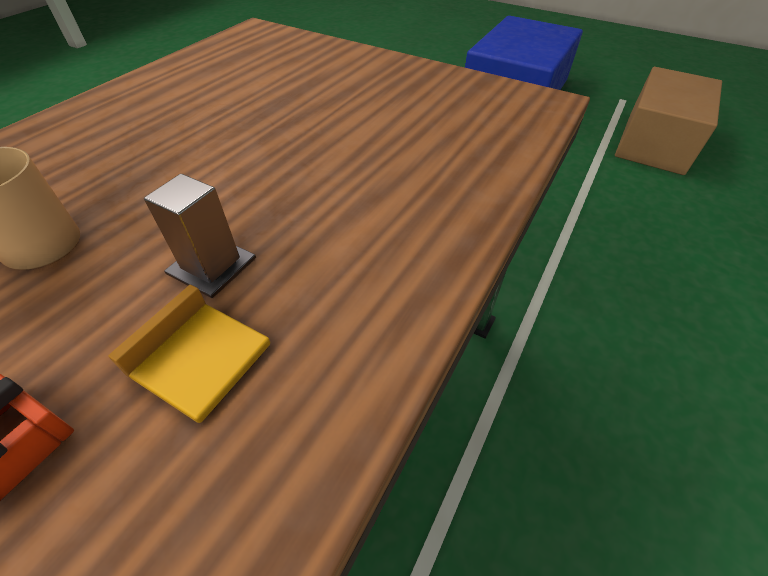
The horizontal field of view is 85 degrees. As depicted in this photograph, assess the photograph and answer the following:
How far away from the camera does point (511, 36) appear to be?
8.274ft

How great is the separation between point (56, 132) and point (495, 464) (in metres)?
1.334

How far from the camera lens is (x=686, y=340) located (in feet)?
4.957

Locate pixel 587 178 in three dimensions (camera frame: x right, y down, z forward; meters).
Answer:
(1.030, -0.554, 2.131)

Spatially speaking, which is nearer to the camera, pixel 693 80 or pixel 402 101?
pixel 402 101

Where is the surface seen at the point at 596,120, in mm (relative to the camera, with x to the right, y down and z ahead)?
(1272, -1003, 2521)

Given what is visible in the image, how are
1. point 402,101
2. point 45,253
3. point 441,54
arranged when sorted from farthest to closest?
point 441,54 > point 402,101 > point 45,253

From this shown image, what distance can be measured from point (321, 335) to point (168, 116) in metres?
0.660

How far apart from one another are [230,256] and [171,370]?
17.7 centimetres

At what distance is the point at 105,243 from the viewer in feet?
2.081

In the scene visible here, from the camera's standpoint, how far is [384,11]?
3730 millimetres

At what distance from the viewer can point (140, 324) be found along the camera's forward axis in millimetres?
539

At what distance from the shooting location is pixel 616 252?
1797 mm

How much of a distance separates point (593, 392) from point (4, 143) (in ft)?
5.395

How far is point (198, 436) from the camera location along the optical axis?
447mm

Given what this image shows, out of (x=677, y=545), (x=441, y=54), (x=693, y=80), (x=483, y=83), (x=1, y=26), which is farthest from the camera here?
(x=1, y=26)

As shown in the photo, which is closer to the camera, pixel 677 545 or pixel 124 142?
pixel 124 142

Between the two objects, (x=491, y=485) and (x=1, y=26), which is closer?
(x=491, y=485)

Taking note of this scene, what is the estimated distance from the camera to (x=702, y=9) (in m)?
3.278

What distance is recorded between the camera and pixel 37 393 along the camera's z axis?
1.564ft

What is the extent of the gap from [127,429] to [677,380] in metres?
1.586

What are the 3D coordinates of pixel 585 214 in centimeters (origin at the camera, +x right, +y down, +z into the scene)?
(93.7, -34.2, 195.8)

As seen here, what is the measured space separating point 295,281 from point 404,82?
0.648 meters
